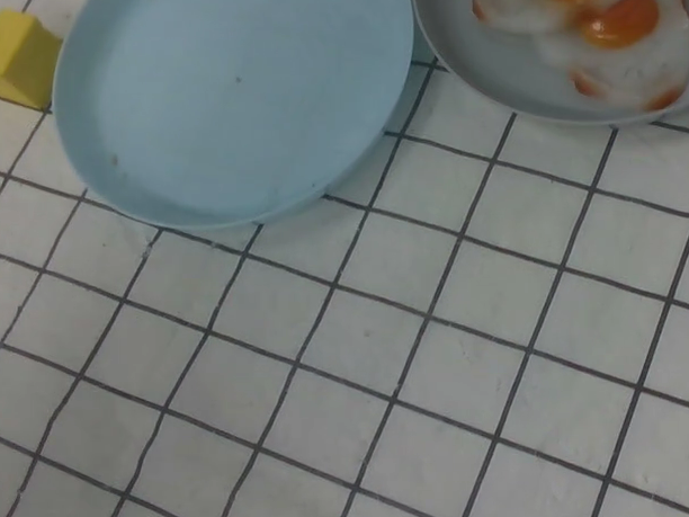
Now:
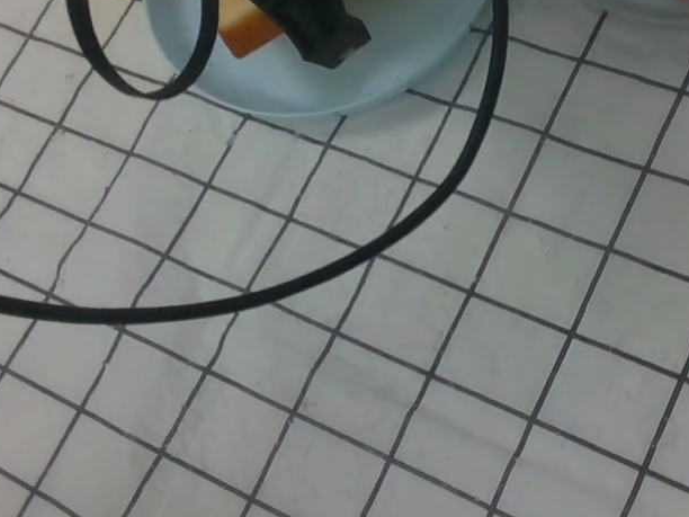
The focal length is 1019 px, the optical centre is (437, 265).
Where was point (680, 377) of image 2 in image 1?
[605, 479]
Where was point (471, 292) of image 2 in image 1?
[393, 399]
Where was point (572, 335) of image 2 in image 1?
[496, 439]
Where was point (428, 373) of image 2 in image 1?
[353, 486]
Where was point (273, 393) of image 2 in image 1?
[193, 516]
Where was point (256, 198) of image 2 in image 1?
[173, 312]
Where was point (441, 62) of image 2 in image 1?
[356, 166]
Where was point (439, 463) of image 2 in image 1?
out of view
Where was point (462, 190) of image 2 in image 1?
[381, 296]
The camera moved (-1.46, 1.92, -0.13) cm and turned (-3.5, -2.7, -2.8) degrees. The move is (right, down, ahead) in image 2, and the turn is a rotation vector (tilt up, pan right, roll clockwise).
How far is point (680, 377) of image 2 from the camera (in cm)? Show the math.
Match in image 1: (605, 479)
Lens distortion: small
Without the rotation = (605, 479) rotated by (3.5, 2.7, 2.8) degrees = (643, 425)
Parallax in y = 425 − 377 = 48 px
Pixels from centre = 425 − 265 = 160 px
Depth = (focal length × move down − pixels from centre × move ahead) / parallax = (1019 × 1.92 − 160 × (-0.13)) / 48 = (1956.48 − (-20.8)) / 48 = 1977.28 / 48 = 41.2 cm
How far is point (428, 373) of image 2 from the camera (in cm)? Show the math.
Match in image 1: (353, 486)
Lens distortion: small
Without the rotation = (353, 486) rotated by (3.5, 2.7, 2.8) degrees = (393, 418)
Parallax in y = 418 − 373 = 45 px
Pixels from centre = 418 − 265 = 153 px
Depth = (focal length × move down − pixels from centre × move ahead) / parallax = (1019 × 1.92 − 153 × (-0.13)) / 45 = (1956.48 − (-19.89)) / 45 = 1976.37 / 45 = 43.9 cm
